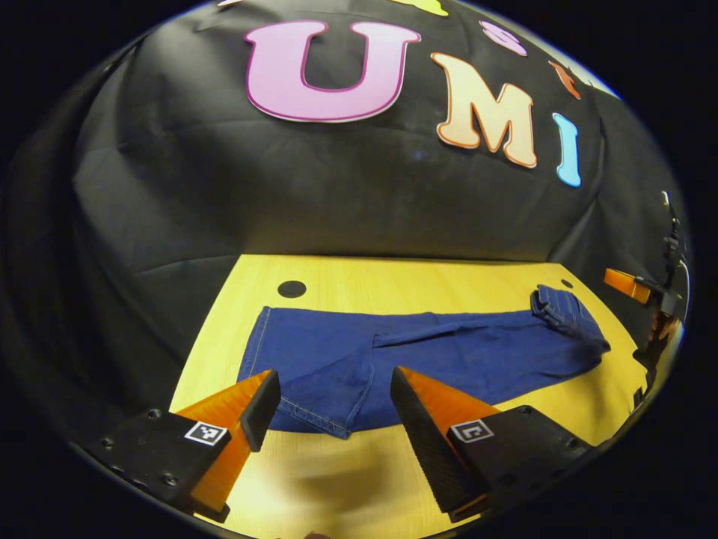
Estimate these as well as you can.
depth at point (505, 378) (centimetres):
27.6
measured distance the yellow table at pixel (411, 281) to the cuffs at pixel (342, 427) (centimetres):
37.2
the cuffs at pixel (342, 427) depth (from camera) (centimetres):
20.7
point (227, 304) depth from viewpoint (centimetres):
37.7
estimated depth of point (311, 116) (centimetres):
33.4
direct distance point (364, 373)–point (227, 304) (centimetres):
27.3
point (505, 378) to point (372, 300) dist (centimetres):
28.2
